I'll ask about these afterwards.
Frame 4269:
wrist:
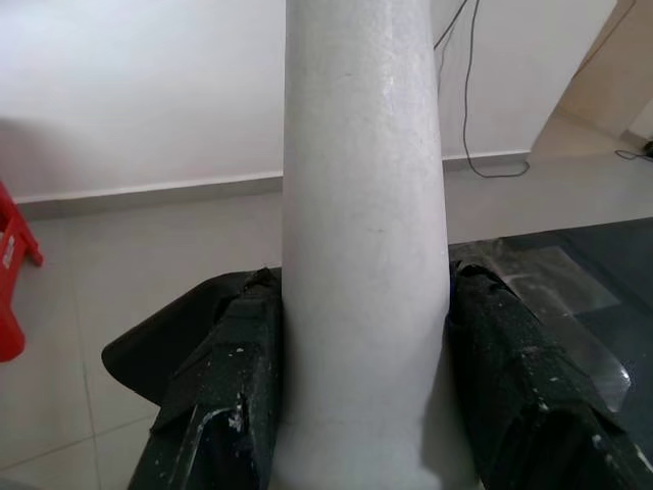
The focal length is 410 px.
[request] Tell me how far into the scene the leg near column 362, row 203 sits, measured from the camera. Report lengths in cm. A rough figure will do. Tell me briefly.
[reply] That's 7 centimetres.
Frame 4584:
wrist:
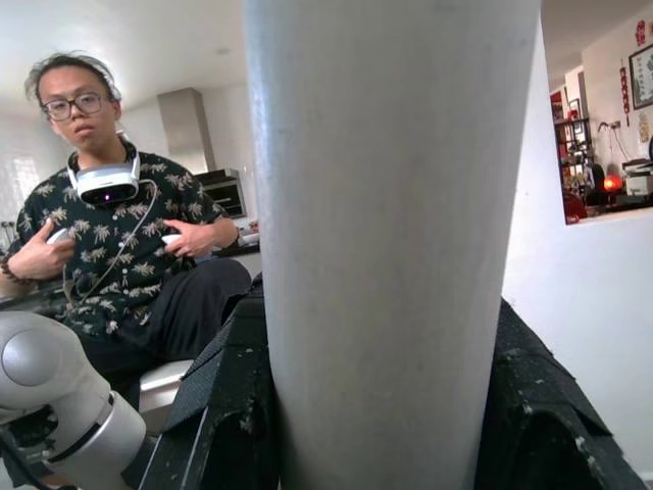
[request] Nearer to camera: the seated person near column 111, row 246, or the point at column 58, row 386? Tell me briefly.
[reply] That would be the point at column 58, row 386.
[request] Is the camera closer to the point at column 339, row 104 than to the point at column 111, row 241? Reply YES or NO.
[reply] YES.
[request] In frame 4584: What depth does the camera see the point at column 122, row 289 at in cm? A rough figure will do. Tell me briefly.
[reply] Approximately 110 centimetres.
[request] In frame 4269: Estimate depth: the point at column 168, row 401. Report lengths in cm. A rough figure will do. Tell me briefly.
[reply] Roughly 6 centimetres from the viewpoint.
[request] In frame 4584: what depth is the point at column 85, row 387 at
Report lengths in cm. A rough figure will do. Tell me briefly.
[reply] It's roughly 28 centimetres from the lens.
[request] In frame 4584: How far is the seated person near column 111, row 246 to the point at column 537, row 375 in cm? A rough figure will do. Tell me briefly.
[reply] Straight line: 122 centimetres.
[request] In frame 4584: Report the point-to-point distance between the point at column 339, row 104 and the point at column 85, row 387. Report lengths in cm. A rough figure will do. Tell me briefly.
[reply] Close to 31 centimetres.
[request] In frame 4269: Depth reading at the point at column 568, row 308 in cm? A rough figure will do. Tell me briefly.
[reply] It's 26 centimetres away.
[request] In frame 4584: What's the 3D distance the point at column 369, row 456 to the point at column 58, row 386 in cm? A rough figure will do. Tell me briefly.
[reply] roughly 28 centimetres
